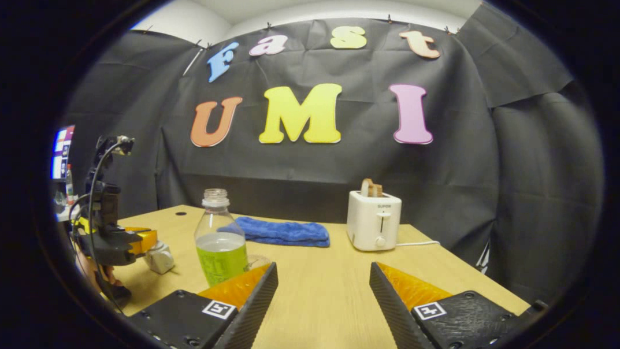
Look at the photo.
Okay, point 186,96 versus point 267,141: which one's closer to the camera?

Point 267,141

Of point 264,57 and point 383,295, which sits deeper in the scene?

Point 264,57

Please tell me the depth of point 449,105 as seen from the camera.

0.566 m

What's the depth to point 464,229?

0.516 m

